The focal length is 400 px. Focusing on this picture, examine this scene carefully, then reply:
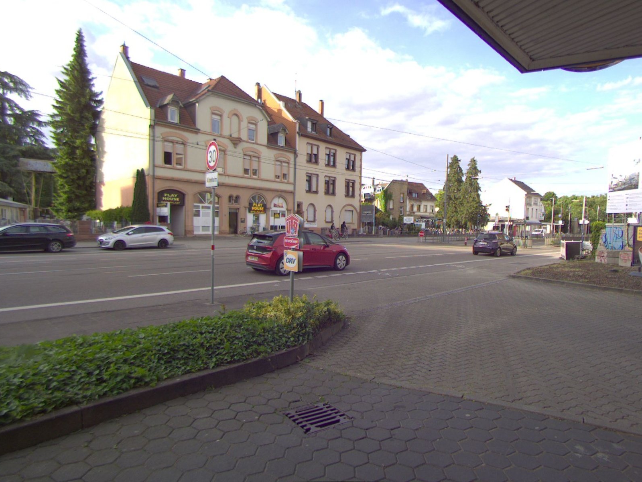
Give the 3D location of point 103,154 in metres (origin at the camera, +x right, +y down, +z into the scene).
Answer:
(-21.11, -8.04, 39.88)

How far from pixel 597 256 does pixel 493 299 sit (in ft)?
43.0

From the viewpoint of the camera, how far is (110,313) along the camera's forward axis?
732 cm

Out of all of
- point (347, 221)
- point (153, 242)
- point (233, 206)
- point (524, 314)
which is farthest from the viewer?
point (347, 221)

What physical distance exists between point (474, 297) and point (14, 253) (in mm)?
20369

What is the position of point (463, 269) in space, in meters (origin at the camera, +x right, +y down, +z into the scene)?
(5.94, 1.14, 16.11)

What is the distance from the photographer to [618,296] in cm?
870

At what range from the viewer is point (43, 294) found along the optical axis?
367 inches

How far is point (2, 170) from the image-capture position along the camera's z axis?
6948 cm

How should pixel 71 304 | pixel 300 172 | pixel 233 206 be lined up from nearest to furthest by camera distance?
pixel 71 304 < pixel 233 206 < pixel 300 172

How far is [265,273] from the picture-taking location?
1338cm

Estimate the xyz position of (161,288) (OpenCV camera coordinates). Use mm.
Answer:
(-4139, 1203, 10526)

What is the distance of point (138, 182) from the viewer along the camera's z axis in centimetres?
3264

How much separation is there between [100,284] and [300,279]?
17.8 ft

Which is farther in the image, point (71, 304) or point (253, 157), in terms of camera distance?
point (253, 157)

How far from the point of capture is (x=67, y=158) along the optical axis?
40.3 metres

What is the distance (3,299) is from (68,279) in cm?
265

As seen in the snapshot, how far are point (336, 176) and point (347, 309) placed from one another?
4288 cm

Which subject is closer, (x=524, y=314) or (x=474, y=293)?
(x=524, y=314)

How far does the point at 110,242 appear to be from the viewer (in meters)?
24.4

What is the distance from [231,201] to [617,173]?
31.3 m

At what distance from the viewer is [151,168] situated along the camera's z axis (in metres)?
33.5

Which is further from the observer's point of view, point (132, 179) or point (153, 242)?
point (132, 179)
